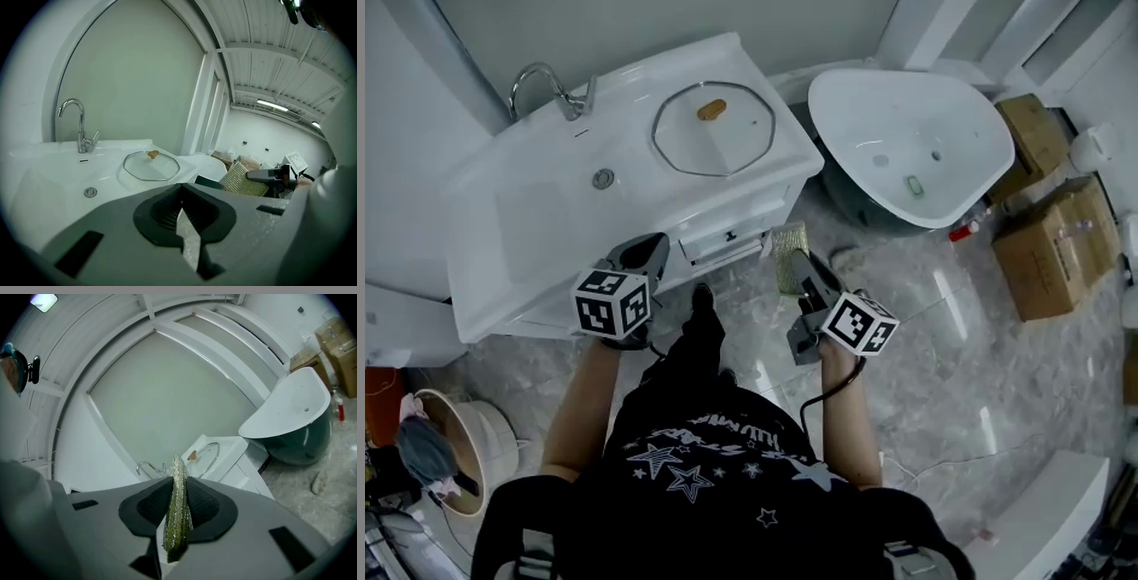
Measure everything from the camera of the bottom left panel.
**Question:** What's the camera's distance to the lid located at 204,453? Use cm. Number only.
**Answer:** 54.1

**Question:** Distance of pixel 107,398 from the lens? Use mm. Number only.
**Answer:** 978

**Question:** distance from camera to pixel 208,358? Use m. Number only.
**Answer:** 0.866

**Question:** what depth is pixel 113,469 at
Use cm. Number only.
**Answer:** 81.8

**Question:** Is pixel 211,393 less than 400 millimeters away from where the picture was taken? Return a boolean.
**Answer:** False

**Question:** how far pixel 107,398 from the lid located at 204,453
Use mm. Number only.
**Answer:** 1404

